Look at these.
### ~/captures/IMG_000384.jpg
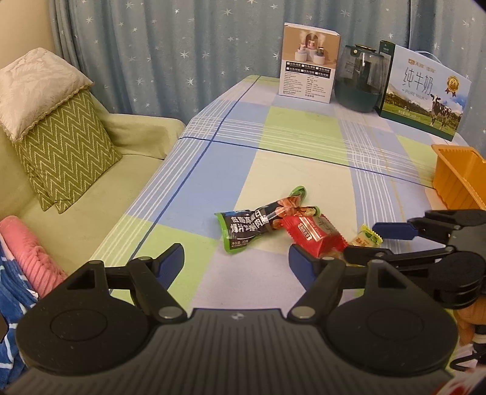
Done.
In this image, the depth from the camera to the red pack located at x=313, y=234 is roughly 19.4 cm.
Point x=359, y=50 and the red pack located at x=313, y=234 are 46.6 cm apart.
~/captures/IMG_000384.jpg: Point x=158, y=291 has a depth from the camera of 7.1 cm.
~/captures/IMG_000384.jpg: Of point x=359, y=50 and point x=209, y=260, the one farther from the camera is point x=359, y=50.
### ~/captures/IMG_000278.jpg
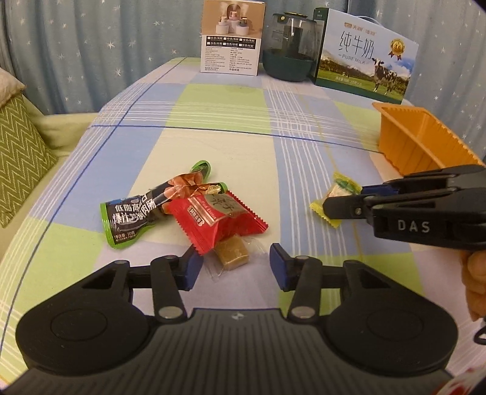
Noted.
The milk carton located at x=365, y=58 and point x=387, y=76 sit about 8.6 cm from each other.
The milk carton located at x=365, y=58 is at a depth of 41.3 cm.
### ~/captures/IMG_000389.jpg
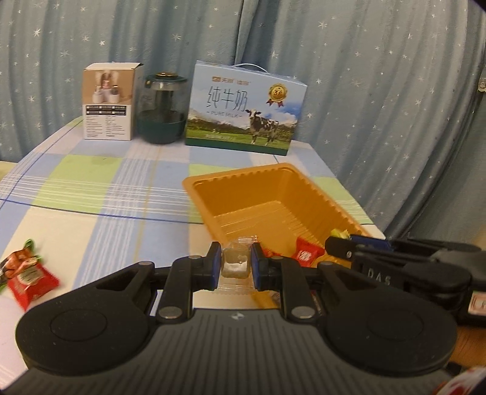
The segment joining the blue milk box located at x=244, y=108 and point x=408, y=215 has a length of 122.6 cm.
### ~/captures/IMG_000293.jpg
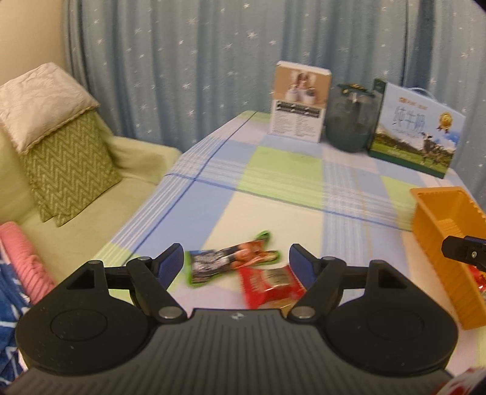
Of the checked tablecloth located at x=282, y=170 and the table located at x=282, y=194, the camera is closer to the table.
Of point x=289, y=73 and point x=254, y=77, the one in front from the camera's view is point x=289, y=73.
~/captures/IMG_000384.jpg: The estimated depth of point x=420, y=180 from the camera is 30.1 cm.
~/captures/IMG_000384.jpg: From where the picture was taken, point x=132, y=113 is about 96.6 cm away.
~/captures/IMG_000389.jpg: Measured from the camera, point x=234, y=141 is 56.0 cm away.
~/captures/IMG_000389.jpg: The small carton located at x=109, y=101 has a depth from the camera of 44.4 cm.
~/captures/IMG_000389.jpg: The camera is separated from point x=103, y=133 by 48.3 cm.
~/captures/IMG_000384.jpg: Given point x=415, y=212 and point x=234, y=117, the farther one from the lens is point x=234, y=117.
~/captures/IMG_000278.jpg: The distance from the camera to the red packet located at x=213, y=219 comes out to 15.2 cm.
